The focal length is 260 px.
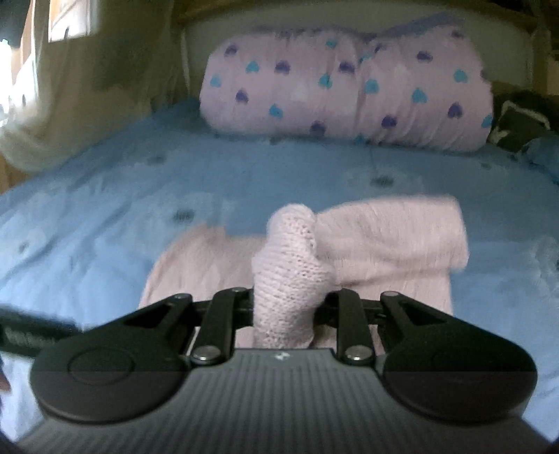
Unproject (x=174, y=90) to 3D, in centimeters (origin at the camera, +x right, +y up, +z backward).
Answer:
(-62.1, 72.9, -126.3)

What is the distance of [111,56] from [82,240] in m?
0.971

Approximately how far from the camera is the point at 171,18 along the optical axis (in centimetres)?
100.4

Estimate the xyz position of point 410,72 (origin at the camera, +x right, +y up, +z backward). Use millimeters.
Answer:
(318, 365, -519)

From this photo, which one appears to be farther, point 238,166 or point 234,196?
point 238,166

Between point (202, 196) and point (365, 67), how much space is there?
512 millimetres

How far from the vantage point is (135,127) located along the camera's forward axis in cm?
102.6

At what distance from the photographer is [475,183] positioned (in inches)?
17.87

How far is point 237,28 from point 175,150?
0.851 meters

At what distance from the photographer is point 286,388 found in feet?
0.148

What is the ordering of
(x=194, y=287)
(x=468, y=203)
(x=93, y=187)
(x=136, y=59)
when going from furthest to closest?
(x=136, y=59)
(x=93, y=187)
(x=468, y=203)
(x=194, y=287)

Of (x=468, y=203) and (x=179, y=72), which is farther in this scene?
(x=179, y=72)

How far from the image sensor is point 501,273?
230 mm

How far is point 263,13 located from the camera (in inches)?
38.86

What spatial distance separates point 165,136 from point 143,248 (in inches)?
29.69

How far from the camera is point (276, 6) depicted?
94.9 cm

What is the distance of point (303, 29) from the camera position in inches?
26.80

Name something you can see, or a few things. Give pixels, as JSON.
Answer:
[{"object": "pink knit garment", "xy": [290, 266]}]
